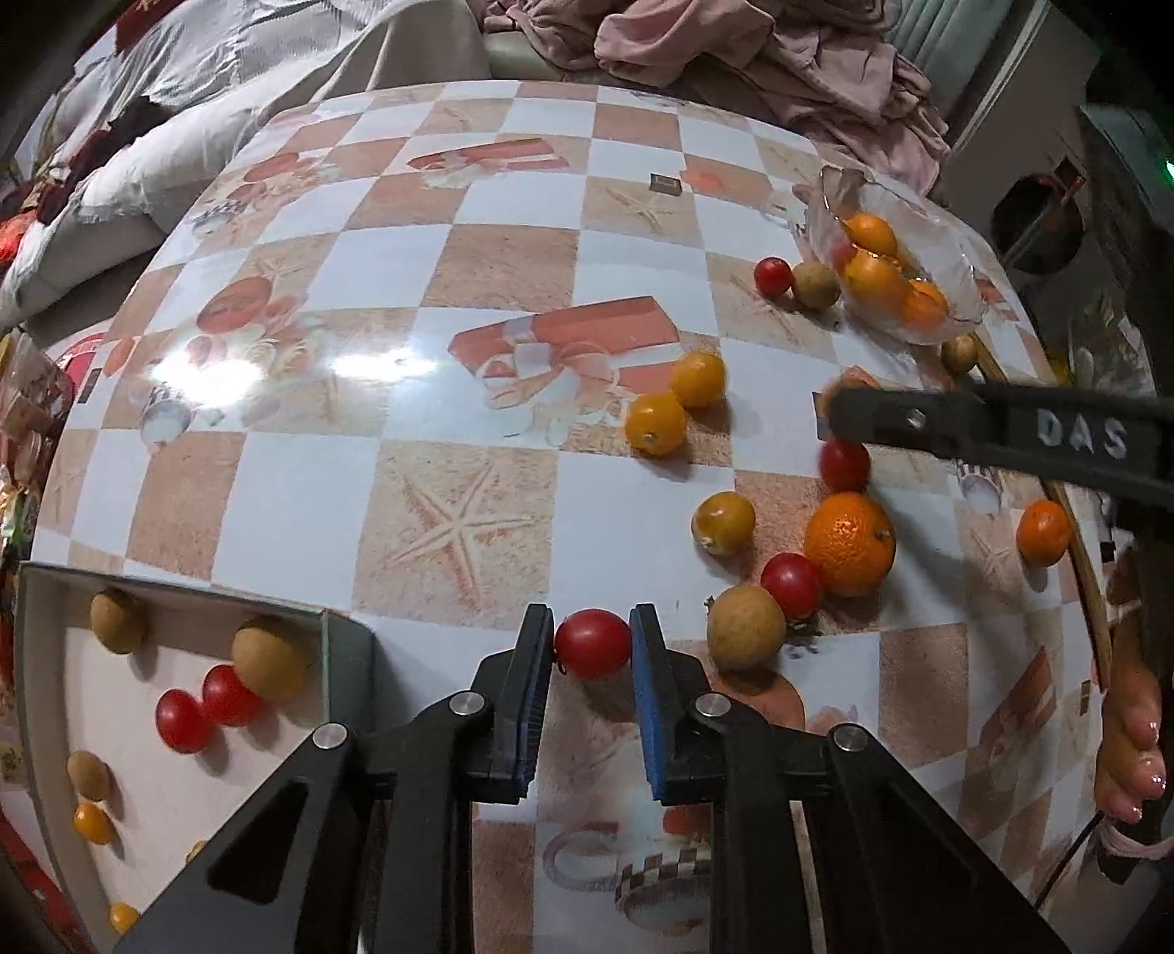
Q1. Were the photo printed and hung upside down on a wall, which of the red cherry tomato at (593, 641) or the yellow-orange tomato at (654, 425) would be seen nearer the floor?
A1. the yellow-orange tomato

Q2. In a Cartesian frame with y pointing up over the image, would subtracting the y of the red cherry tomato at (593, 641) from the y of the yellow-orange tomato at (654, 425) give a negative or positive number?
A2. positive

